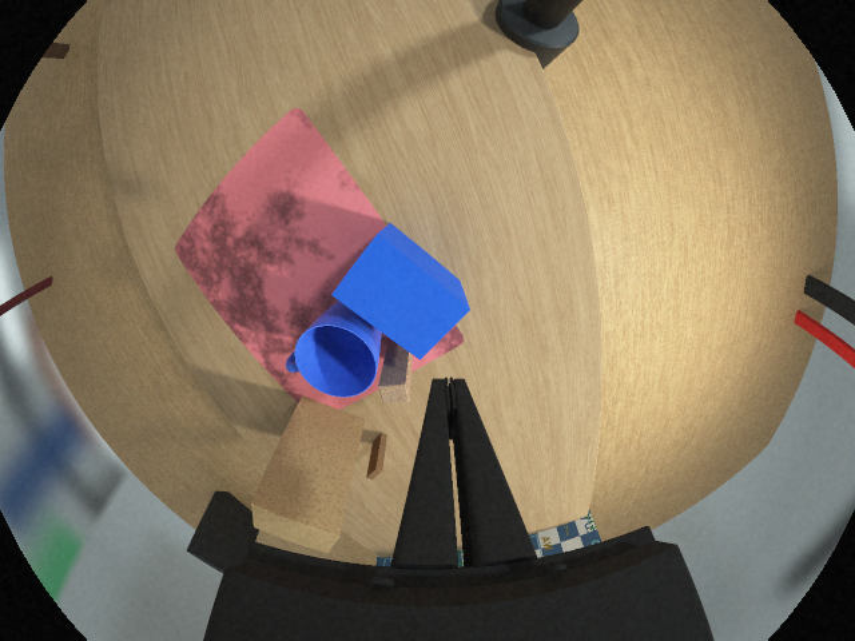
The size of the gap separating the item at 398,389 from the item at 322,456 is 4 inches.
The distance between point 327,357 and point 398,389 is 4 inches.
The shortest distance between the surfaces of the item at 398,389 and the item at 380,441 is 5 inches.
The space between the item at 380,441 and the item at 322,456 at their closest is 1 inch.
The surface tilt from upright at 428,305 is 90°.
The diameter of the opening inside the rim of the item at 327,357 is 3 inches.
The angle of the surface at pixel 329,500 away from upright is 0°.
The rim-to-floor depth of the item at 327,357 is 3 inches.
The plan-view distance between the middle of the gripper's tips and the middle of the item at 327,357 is 5 inches.
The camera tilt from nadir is 25°.
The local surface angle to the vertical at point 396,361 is 0°.
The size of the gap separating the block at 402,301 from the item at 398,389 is 1 inch.
